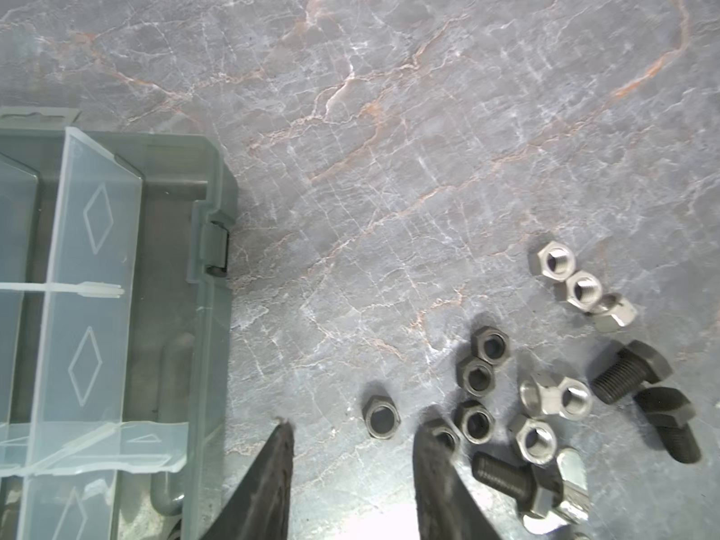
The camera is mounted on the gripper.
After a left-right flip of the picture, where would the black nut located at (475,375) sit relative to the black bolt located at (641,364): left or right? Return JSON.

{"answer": "right"}

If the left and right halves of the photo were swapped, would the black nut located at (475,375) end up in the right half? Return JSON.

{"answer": "no"}

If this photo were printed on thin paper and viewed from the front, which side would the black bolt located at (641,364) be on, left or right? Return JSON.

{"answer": "right"}

